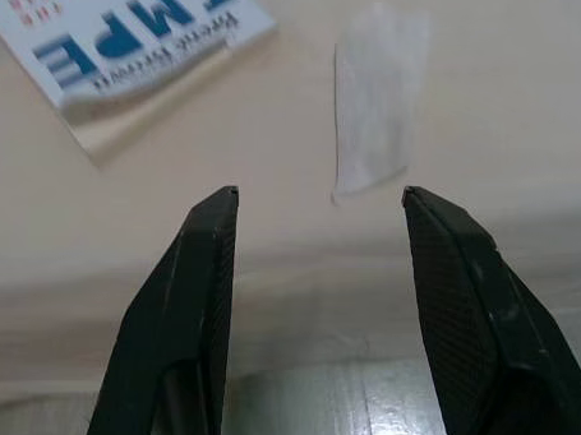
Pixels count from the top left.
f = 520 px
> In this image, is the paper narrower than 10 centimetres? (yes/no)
yes
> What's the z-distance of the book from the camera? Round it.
about 33 centimetres
